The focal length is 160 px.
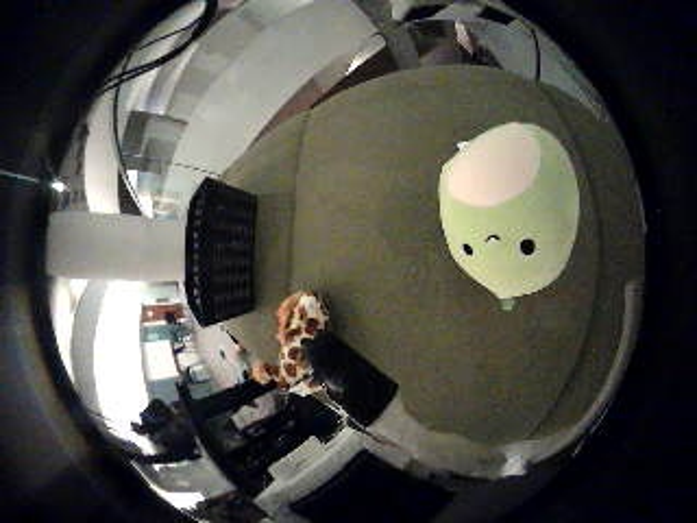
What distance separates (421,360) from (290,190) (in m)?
0.401

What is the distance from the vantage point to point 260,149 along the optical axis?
44.5cm

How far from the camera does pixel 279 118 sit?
3.075 metres

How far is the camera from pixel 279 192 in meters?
0.361

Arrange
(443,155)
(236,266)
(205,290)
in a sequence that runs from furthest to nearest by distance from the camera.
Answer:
(236,266)
(205,290)
(443,155)

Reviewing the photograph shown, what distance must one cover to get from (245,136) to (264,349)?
4.529 m

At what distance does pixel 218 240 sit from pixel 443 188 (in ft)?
1.349

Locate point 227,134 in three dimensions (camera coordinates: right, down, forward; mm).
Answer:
(-2618, -2698, 2512)

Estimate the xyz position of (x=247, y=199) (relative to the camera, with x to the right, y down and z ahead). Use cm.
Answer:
(-25.4, -14.7, 36.7)

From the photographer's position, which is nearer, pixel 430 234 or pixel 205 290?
pixel 430 234

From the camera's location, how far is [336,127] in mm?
285

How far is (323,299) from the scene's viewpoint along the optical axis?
28.5 cm

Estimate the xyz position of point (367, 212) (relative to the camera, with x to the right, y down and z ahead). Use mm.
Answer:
(30, -68, 247)

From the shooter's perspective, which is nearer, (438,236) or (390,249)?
(438,236)

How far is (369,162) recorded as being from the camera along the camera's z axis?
0.247 meters

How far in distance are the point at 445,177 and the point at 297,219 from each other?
28.0 cm

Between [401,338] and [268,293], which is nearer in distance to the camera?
[401,338]

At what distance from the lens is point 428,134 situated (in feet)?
0.645

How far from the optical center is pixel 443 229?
191 mm

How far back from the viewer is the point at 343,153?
274 millimetres

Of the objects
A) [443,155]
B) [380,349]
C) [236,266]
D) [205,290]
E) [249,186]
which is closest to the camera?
[443,155]

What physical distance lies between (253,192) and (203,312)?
1.151 feet

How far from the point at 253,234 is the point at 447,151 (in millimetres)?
450
